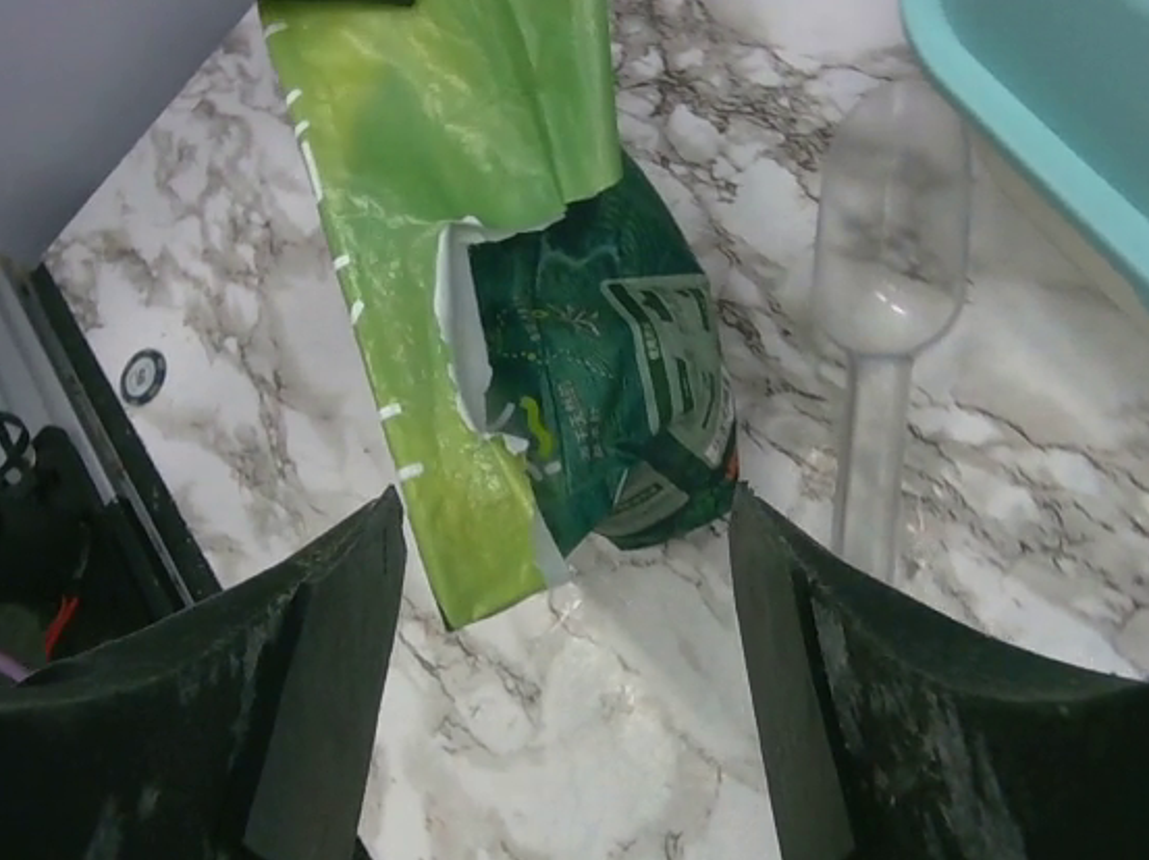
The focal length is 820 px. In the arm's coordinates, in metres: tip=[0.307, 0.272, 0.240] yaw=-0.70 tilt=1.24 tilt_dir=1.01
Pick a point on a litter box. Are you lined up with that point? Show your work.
Litter box: at (1089, 30)
Spot straight below the gripper: (784, 617)
Gap right in the image ≈ 0.123 m
Gap up in the image ≈ 0.140 m
Image right, in the arm's axes = (cos(yaw), sin(yaw)) = (cos(-0.70), sin(-0.70)) = (0.765, -0.644)
Image up, in the arm's axes = (-sin(yaw), cos(yaw)) = (0.644, 0.765)
Move = gap right × image right + gap up × image up = 0.123 × (0.765, -0.644) + 0.140 × (0.644, 0.765) = (0.184, 0.028) m
Goal = tip + move = (0.307, 0.272) + (0.184, 0.028) = (0.491, 0.300) m
Length of the move = √(0.184² + 0.028²) = 0.186 m
Lined up (within 0.02 m)? 0.186 ≥ 0.02, so no
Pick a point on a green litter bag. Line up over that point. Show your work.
Green litter bag: at (499, 287)
Spot straight below the gripper: (784, 617)
Gap right in the image ≈ -0.051 m
Gap up in the image ≈ 0.088 m
Image right, in the arm's axes = (cos(yaw), sin(yaw)) = (cos(-0.70), sin(-0.70)) = (0.765, -0.644)
Image up, in the arm's axes = (-sin(yaw), cos(yaw)) = (0.644, 0.765)
Move = gap right × image right + gap up × image up = -0.051 × (0.765, -0.644) + 0.088 × (0.644, 0.765) = (0.018, 0.100) m
Goal = tip + move = (0.307, 0.272) + (0.018, 0.100) = (0.325, 0.372) m
Length of the move = √(0.018² + 0.100²) = 0.102 m
Lined up before moving (within 0.02 m)? 0.102 ≥ 0.02, so no
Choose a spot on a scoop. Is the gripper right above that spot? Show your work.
Scoop: at (892, 231)
Spot straight below the gripper: (784, 617)
Gap right in the image ≈ 0.065 m
Gap up in the image ≈ 0.158 m
Image right, in the arm's axes = (cos(yaw), sin(yaw)) = (cos(-0.70), sin(-0.70)) = (0.765, -0.644)
Image up, in the arm's axes = (-sin(yaw), cos(yaw)) = (0.644, 0.765)
Move = gap right × image right + gap up × image up = 0.065 × (0.765, -0.644) + 0.158 × (0.644, 0.765) = (0.151, 0.079) m
Goal = tip + move = (0.307, 0.272) + (0.151, 0.079) = (0.458, 0.351) m
Length of the move = √(0.151² + 0.079²) = 0.170 m
Lined up (within 0.02 m)? 0.170 ≥ 0.02, so no
